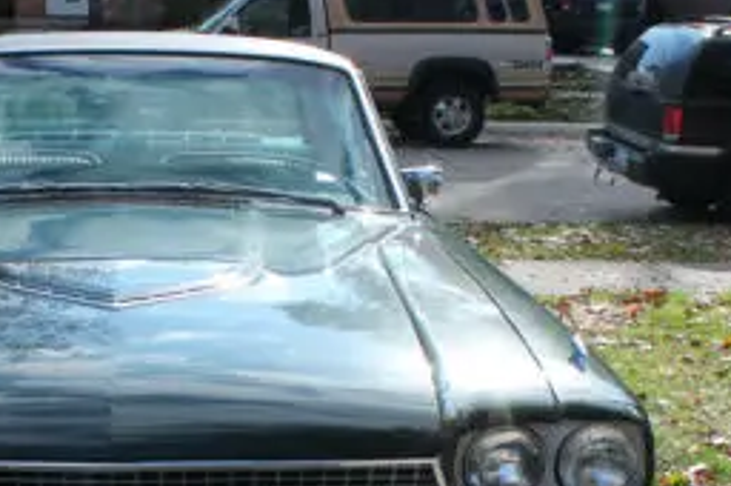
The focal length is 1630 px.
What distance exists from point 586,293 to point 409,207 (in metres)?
5.47

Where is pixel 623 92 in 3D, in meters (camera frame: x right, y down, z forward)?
(2.17, -1.26, 14.43)

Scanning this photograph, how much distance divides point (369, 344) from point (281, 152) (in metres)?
1.56

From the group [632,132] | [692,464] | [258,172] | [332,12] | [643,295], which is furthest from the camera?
[332,12]

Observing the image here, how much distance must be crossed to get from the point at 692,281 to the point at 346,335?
7.79 metres

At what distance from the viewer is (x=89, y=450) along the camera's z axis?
3.07 meters

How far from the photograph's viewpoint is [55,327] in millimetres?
3468

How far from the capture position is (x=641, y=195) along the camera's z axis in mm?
15848

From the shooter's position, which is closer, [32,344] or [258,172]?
[32,344]

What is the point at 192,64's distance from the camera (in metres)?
5.18

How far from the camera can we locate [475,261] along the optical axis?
177 inches

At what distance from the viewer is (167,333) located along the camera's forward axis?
11.3ft

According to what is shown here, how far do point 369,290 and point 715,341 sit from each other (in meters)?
5.16

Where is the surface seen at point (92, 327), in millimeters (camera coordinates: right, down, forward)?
(-585, 179, 3468)

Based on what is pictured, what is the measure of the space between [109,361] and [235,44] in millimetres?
2257

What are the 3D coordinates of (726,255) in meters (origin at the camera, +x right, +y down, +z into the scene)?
(2.61, 0.11, 12.34)

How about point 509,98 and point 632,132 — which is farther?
point 509,98

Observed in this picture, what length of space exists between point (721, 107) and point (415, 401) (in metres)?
10.5

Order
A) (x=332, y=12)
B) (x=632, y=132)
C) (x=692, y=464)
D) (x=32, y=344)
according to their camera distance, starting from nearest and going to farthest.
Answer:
(x=32, y=344) → (x=692, y=464) → (x=632, y=132) → (x=332, y=12)

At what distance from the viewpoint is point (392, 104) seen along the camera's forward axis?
752 inches

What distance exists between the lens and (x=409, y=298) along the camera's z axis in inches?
153

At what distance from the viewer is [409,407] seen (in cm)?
328
